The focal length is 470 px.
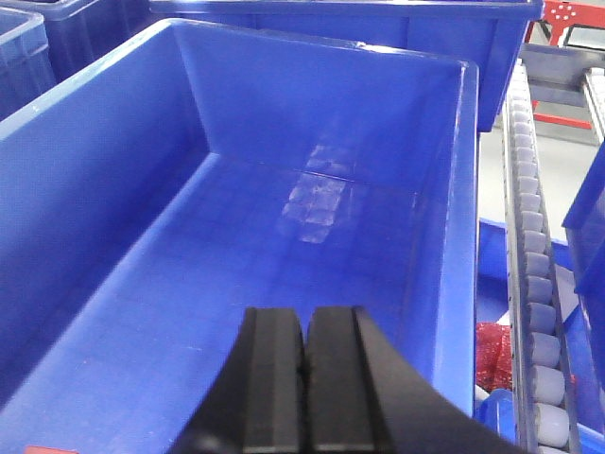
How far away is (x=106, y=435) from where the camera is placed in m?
0.349

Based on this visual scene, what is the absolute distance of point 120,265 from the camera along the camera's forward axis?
18.74 inches

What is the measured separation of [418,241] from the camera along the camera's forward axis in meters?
0.478

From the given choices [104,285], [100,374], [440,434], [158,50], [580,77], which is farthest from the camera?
[580,77]

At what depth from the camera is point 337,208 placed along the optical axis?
555mm

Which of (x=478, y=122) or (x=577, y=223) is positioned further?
(x=478, y=122)

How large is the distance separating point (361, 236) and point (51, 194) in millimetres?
307

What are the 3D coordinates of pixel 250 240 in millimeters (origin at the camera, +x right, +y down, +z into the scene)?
(-56, 33, 512)

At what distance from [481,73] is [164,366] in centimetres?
50.7

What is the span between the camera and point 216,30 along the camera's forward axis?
52.6cm

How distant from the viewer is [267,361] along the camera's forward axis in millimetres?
91

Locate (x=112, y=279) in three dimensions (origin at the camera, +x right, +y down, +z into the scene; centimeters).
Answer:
(-18.5, 6.7, 46.2)

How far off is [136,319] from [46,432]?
11.1cm

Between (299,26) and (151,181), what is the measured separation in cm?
27.5

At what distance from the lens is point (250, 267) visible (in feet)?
1.582

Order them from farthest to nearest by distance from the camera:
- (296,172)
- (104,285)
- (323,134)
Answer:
(296,172)
(323,134)
(104,285)

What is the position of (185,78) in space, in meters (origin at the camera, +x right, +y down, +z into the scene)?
(-0.139, -0.160, 0.564)

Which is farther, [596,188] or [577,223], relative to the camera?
[577,223]

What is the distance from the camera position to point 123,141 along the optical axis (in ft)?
1.575

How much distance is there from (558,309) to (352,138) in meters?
0.284

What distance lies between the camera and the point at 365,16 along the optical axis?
0.590m

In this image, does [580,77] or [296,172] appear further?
[580,77]

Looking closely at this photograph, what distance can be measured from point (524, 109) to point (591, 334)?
0.465 m
